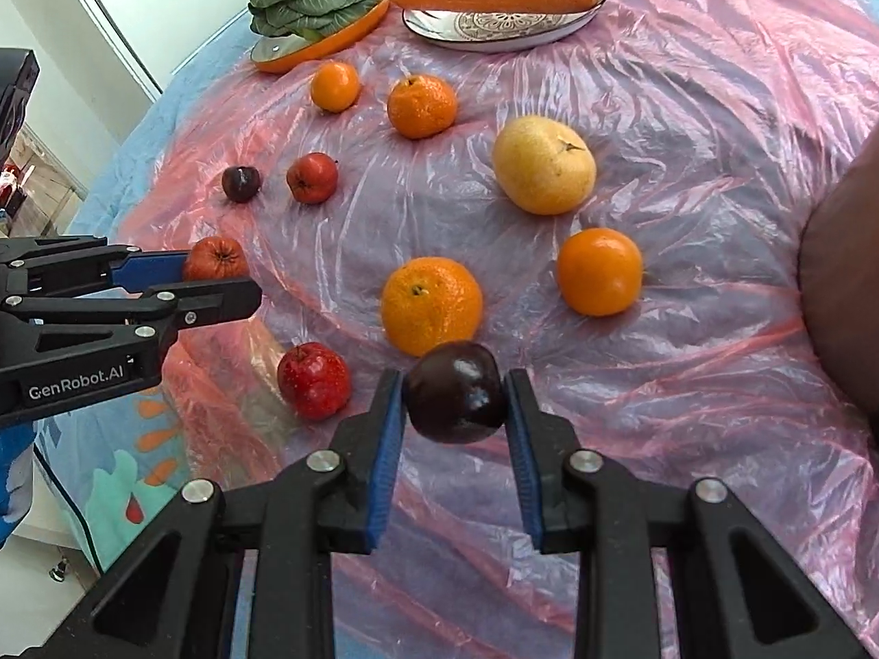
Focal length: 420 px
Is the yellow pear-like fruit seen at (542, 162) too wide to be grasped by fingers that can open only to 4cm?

Yes.

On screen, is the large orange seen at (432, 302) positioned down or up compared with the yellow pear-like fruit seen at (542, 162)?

Down.

